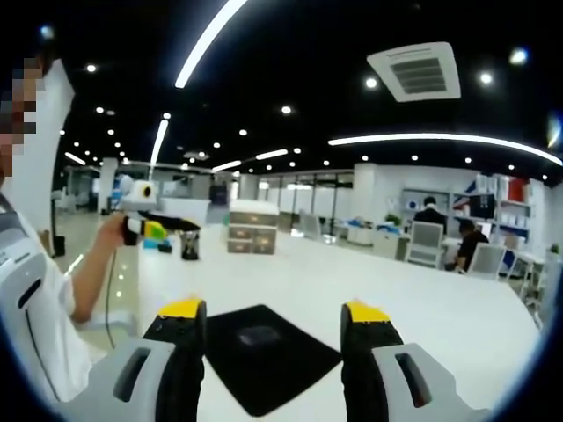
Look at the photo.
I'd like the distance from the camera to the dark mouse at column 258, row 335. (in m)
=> 0.284 m
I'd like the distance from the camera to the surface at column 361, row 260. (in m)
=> 0.910 m
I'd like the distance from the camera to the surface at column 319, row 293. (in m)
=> 0.535 m
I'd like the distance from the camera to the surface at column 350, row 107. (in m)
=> 2.751 m
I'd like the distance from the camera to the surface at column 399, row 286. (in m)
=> 0.567 m
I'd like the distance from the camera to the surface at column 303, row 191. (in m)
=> 6.166 m
